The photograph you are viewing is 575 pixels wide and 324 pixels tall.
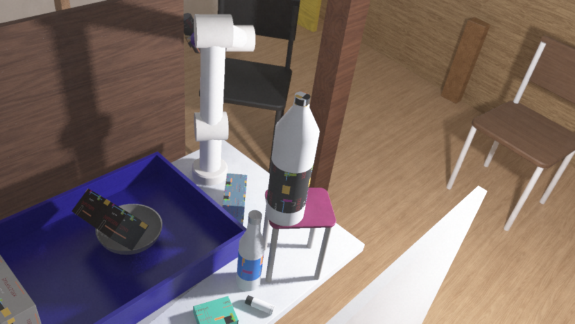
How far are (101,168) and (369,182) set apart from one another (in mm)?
1604

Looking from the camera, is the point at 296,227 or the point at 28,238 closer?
the point at 296,227

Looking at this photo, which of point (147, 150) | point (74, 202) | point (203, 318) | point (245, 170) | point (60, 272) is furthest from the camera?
point (147, 150)

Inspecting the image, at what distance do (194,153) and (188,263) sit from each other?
442 mm

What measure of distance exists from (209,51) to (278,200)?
1.388 feet

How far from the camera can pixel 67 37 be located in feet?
4.390

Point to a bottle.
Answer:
(251,254)

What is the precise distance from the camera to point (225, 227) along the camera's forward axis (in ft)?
4.387

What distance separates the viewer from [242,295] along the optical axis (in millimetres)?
1215

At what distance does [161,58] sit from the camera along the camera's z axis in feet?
5.265

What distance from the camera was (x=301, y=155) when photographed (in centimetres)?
100.2

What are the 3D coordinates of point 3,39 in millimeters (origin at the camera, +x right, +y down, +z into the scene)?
(-683, -294, 1223)

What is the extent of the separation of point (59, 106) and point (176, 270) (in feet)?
1.929

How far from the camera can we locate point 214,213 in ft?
4.423

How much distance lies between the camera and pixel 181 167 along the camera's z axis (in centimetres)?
154.6

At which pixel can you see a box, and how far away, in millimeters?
(235, 195), 1365 millimeters

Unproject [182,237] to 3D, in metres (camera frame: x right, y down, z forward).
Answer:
(-0.274, 0.197, 1.328)

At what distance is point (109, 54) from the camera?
1.459 m

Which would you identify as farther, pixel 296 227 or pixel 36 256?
pixel 36 256
